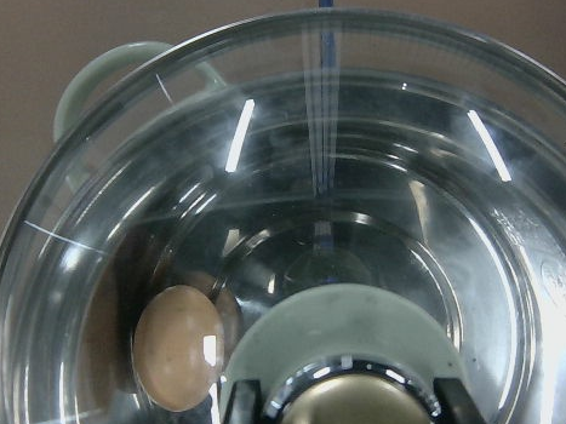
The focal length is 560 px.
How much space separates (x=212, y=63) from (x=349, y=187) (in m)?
0.102

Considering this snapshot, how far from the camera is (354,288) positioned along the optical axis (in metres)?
0.164

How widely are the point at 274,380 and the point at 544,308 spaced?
146mm

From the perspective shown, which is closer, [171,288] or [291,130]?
[291,130]

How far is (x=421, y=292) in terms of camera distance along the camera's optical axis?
288mm

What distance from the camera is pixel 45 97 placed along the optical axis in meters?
0.337

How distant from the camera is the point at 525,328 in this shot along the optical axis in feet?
0.845

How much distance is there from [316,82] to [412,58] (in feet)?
0.118

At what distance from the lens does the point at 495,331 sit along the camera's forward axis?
276mm

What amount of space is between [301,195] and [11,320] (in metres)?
0.138

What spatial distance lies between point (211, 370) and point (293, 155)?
108 mm

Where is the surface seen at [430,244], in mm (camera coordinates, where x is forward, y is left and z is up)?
(281, -74, -16)

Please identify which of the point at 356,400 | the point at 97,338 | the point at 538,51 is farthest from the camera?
the point at 538,51

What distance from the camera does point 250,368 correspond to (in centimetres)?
15.9

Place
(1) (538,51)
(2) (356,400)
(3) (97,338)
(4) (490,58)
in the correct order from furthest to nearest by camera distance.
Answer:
(1) (538,51) > (3) (97,338) > (4) (490,58) > (2) (356,400)

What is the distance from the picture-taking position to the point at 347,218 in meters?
0.287

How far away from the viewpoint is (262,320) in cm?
16.9

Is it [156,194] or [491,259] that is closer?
[156,194]

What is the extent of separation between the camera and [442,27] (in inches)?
7.33

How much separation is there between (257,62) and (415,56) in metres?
0.056

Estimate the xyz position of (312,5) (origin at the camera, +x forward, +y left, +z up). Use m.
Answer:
(0.326, -0.017, 0.120)

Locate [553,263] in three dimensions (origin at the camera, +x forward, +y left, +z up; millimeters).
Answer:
(224, -109, -21)

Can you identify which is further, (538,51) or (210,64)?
(538,51)
